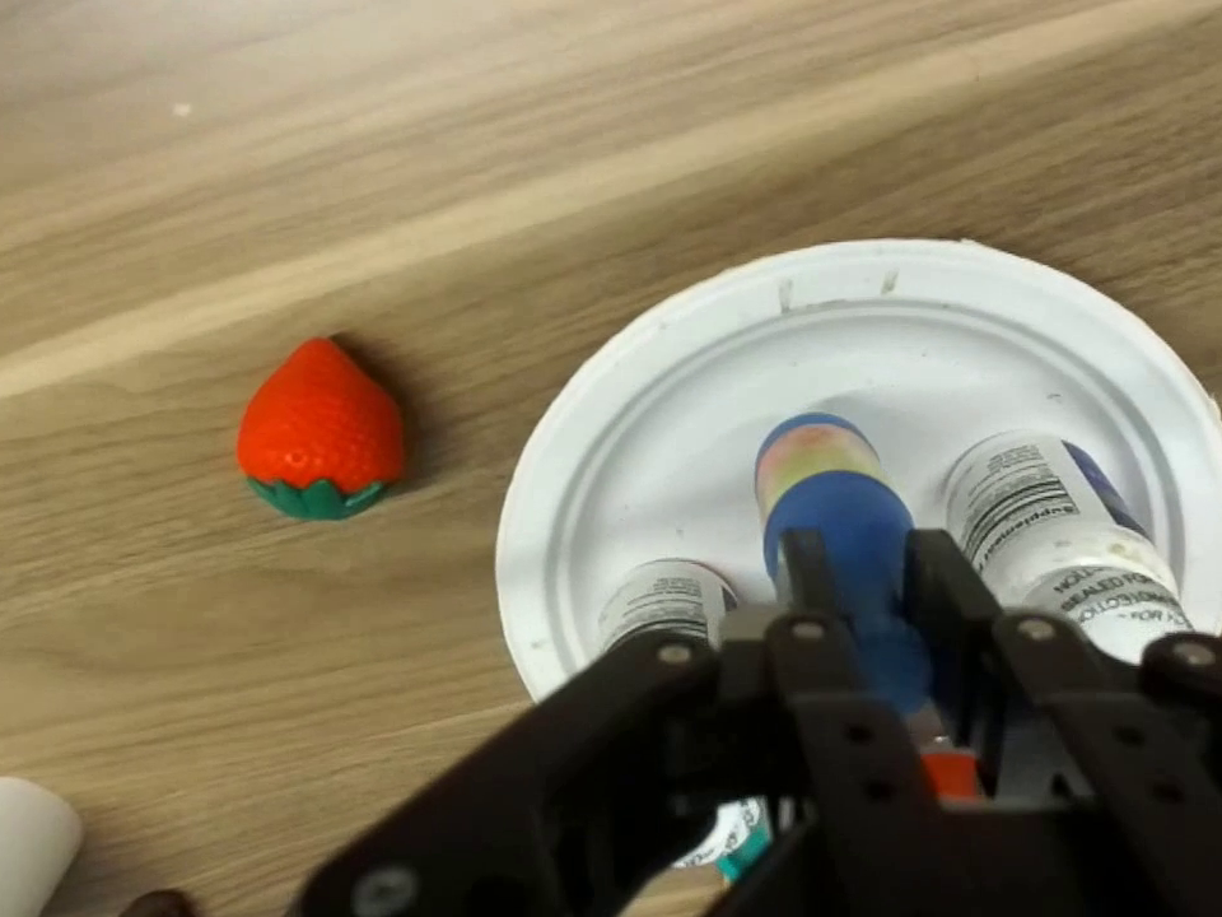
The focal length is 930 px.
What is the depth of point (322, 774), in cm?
34.7
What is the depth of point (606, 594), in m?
0.30
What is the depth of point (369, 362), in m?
0.27
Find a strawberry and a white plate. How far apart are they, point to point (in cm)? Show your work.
Strawberry: at (320, 431), depth ≈ 24.1 cm
White plate: at (936, 339), depth ≈ 25.6 cm
Gap across the image ≈ 16.5 cm
Depth gap = 25.6 - 24.1 = 1.5 cm
Total distance = √(gap across the image² + depth gap²) = √(16.5² + 1.5²) = 16.6 cm
